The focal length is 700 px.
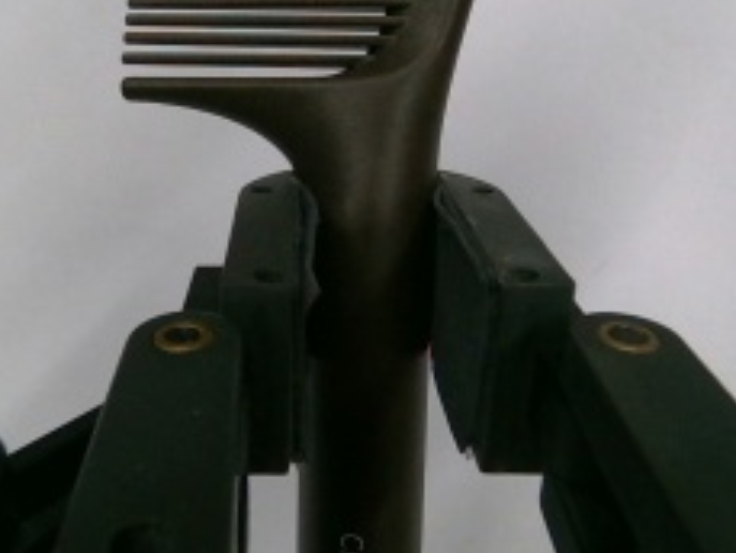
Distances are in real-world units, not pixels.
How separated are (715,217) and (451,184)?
4.58 inches

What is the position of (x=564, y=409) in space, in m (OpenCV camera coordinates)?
(0.021, 0.014, 0.079)

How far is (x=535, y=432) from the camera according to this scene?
0.09m

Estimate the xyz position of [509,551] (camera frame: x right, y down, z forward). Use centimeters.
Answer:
(3.1, 6.1, 16.1)

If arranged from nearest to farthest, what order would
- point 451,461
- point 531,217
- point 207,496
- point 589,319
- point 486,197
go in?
point 207,496 < point 589,319 < point 486,197 < point 451,461 < point 531,217

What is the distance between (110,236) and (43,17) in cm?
7.7

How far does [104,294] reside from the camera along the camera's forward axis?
0.569 ft

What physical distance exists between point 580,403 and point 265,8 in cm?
6.4

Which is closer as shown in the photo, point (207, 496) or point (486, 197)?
point (207, 496)

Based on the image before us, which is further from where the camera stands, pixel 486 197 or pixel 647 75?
pixel 647 75

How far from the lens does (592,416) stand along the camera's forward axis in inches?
2.75

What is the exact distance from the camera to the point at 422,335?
104mm

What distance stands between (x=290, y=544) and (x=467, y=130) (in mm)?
116

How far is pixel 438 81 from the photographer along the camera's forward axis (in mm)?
97

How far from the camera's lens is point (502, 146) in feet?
0.63

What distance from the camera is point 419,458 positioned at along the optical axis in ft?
0.35

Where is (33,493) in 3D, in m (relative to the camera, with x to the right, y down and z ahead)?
(-0.032, 0.021, 0.066)

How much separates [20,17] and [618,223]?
0.18 m

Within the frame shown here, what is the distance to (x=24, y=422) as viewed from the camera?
16.3cm

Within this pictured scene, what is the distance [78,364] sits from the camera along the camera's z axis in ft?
0.55

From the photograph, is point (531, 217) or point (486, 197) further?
point (531, 217)

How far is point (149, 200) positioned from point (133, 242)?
0.01 m

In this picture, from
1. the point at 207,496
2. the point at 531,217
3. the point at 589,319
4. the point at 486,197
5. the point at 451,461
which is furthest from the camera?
the point at 531,217
